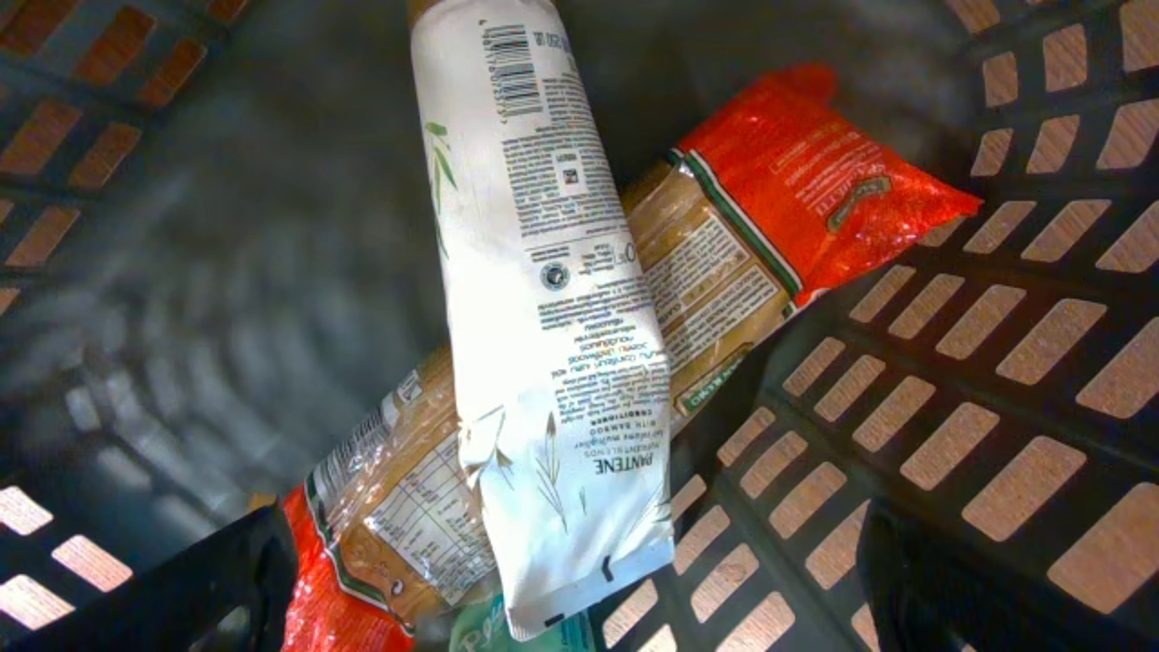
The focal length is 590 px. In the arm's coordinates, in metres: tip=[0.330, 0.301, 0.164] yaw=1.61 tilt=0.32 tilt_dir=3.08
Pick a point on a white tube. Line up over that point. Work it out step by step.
White tube: at (545, 326)
Going straight down, the gripper lands at: (569, 404)
Error right in the picture ≈ -0.007 m
Error up in the picture ≈ 0.023 m
Picture right, in the arm's axes = (cos(yaw), sin(yaw)) = (cos(1.61), sin(1.61)) = (-0.039, 0.999)
Picture up, in the arm's axes = (-sin(yaw), cos(yaw)) = (-0.999, -0.039)
Move = error right · picture right + error up · picture up = -0.007 · (-0.039, 0.999) + 0.023 · (-0.999, -0.039) = (-0.023, -0.008) m
Goal = tip + move = (0.330, 0.301) + (-0.023, -0.008) = (0.307, 0.293) m
Distance to move = √((-0.023)² + (-0.008)²) = 0.024 m
Lined up already (within 0.02 m)? 0.024 ≥ 0.02, so no
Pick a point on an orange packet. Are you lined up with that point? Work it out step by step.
Orange packet: at (797, 165)
Going straight down, the gripper lands at: (569, 404)
Error right in the picture ≈ 0.071 m
Error up in the picture ≈ 0.072 m
Picture right, in the arm's axes = (cos(yaw), sin(yaw)) = (cos(1.61), sin(1.61)) = (-0.039, 0.999)
Picture up, in the arm's axes = (-sin(yaw), cos(yaw)) = (-0.999, -0.039)
Move = error right · picture right + error up · picture up = 0.071 · (-0.039, 0.999) + 0.072 · (-0.999, -0.039) = (-0.075, 0.068) m
Goal = tip + move = (0.330, 0.301) + (-0.075, 0.068) = (0.255, 0.369) m
Distance to move = √((-0.075)² + 0.068²) = 0.101 m
Lined up (within 0.02 m)? 0.101 ≥ 0.02, so no
